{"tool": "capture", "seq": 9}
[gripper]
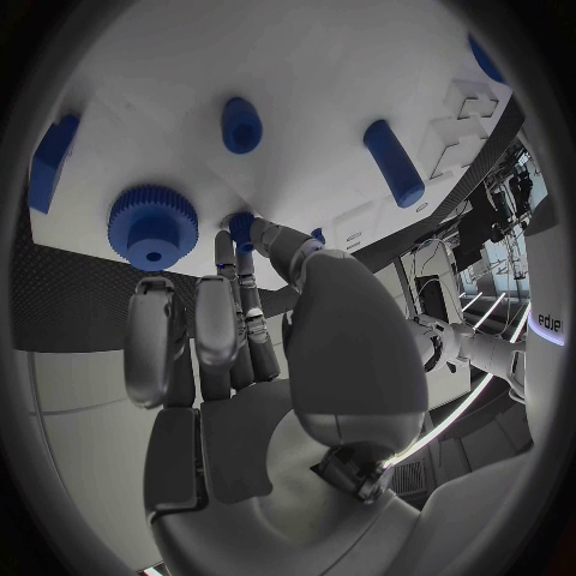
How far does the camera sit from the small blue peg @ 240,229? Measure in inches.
Roughly 4.5 inches
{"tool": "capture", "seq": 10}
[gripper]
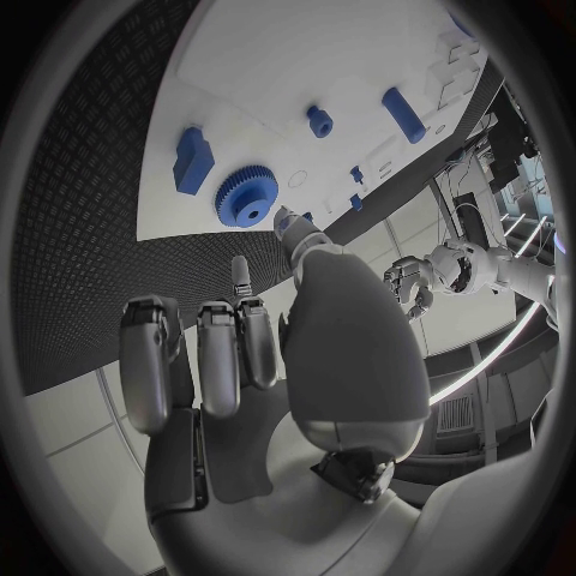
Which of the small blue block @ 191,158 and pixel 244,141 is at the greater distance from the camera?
Pixel 244,141
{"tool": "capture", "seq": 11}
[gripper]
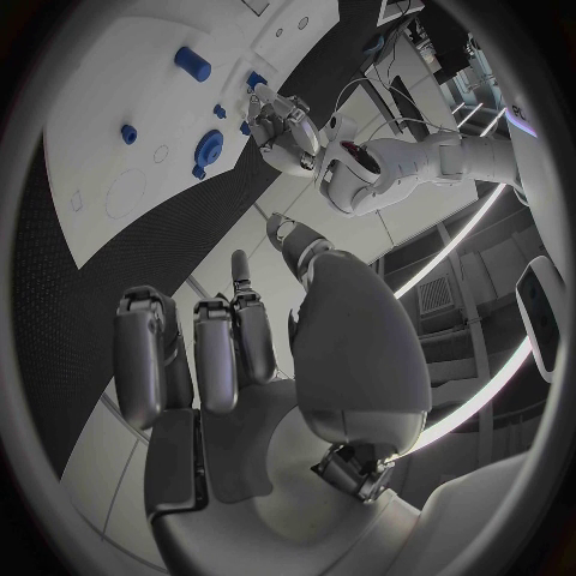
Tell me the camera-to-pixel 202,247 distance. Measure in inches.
Roughly 28.1 inches
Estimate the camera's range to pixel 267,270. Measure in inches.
Roughly 47.1 inches
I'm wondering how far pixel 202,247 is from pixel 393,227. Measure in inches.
Roughly 61.9 inches
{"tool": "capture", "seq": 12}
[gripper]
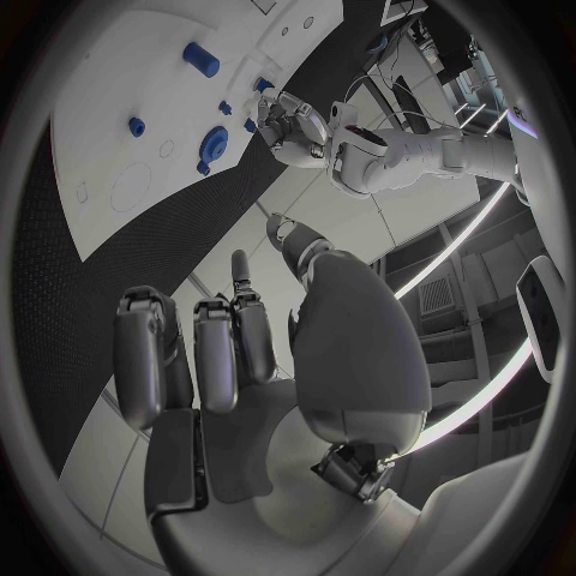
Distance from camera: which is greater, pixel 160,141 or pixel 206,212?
Pixel 206,212
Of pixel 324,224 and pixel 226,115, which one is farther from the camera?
Pixel 324,224
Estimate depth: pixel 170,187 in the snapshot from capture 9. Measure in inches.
Roughly 2.9 inches
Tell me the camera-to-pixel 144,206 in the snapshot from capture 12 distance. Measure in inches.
Roughly 7.3 inches
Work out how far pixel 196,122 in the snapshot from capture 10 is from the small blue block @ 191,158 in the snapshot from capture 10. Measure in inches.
Roughly 1.0 inches
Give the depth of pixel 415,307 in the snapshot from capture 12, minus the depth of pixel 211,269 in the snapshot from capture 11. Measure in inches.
44.4 inches
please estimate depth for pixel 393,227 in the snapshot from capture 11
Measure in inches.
Roughly 50.8 inches
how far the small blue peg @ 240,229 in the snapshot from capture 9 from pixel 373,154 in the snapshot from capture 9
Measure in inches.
Roughly 3.8 inches
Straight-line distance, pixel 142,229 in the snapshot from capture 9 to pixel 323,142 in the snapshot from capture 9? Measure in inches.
Roughly 4.4 inches
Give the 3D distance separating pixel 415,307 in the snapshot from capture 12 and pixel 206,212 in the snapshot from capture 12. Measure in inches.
Roughly 121.5 inches
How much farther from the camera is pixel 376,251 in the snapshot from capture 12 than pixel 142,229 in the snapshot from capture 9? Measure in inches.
52.5 inches
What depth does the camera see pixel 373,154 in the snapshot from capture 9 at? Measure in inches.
Roughly 2.6 inches
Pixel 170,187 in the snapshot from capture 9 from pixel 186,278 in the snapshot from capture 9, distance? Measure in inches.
Roughly 5.0 inches
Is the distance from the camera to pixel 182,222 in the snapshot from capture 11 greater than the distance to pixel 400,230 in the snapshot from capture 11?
Nope
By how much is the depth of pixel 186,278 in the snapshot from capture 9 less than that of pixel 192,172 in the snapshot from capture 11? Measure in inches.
2.5 inches
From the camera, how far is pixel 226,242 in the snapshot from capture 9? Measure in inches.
Roughly 4.6 inches
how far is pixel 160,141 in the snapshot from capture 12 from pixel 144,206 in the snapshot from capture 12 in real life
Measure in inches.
Roughly 3.7 inches
